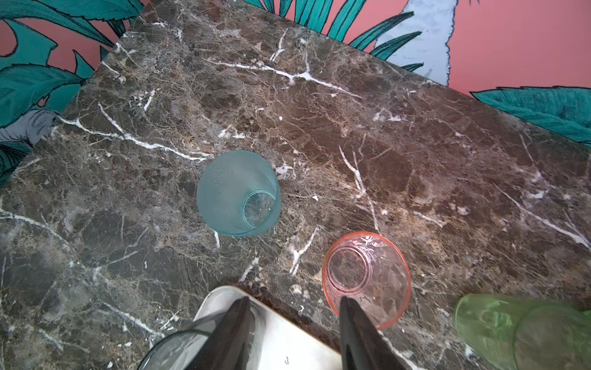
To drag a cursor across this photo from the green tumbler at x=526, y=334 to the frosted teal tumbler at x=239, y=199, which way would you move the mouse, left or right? left
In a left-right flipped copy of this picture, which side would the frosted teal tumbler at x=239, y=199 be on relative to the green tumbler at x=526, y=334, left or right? right
